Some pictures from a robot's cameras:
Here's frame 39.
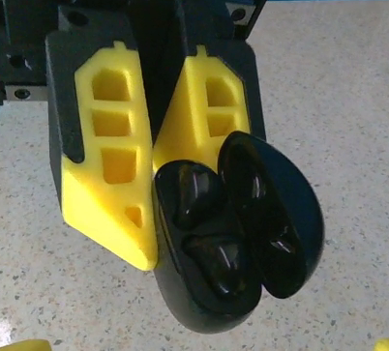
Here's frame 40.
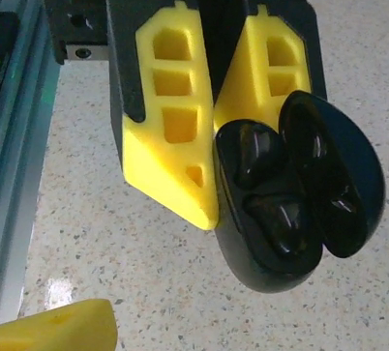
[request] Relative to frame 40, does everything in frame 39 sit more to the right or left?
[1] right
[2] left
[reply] 2
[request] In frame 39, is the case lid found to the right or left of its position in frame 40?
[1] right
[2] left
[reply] 2
